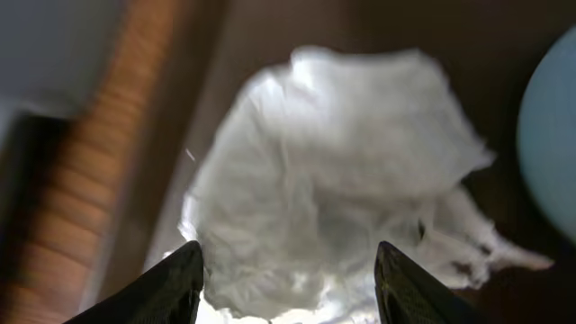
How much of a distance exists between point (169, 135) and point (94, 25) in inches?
1.94

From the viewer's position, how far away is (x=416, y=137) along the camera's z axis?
11.3cm

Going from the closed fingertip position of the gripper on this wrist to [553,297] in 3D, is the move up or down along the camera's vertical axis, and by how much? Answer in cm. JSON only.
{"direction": "down", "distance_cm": 1.9}

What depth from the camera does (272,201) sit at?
11.5 cm

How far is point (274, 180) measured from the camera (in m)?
0.12

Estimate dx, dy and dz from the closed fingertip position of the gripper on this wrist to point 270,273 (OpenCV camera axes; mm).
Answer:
(-6, 9, 20)

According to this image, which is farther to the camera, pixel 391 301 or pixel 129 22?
pixel 129 22

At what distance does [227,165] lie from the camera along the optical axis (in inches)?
4.59

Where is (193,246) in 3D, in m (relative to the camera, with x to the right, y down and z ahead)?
(-0.028, 0.026, 0.089)

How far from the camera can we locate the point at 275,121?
114 mm

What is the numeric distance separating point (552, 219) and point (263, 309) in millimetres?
114

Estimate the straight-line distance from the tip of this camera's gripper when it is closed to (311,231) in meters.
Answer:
0.02

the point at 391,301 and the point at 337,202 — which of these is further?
the point at 337,202

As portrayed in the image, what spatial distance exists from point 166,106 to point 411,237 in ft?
0.36

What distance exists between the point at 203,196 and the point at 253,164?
0.93 inches

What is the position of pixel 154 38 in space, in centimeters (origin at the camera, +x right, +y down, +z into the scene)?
(-5.4, -5.1, 12.0)

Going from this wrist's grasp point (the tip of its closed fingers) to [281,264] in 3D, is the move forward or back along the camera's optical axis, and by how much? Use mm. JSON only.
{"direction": "forward", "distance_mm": 20}

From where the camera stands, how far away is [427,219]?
0.367ft

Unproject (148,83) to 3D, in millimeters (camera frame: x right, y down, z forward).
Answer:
(-56, -32, 119)

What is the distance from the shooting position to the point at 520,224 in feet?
0.38

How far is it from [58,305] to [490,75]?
19.9 cm

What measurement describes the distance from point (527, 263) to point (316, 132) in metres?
0.10

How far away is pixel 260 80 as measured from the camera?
0.12 m

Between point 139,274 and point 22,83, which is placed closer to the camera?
point 22,83

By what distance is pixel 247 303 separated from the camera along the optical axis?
11.5cm
